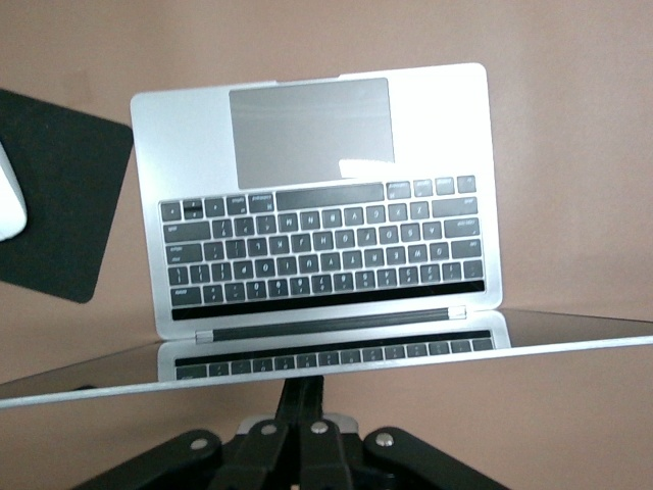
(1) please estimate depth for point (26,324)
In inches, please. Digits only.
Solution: 13.6
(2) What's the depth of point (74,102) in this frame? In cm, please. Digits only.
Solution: 33.9
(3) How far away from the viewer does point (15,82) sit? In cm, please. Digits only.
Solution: 33.8
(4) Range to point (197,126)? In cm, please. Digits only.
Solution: 33.4
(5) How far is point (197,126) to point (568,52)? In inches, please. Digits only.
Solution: 12.8
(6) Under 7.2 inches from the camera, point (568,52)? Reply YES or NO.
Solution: NO
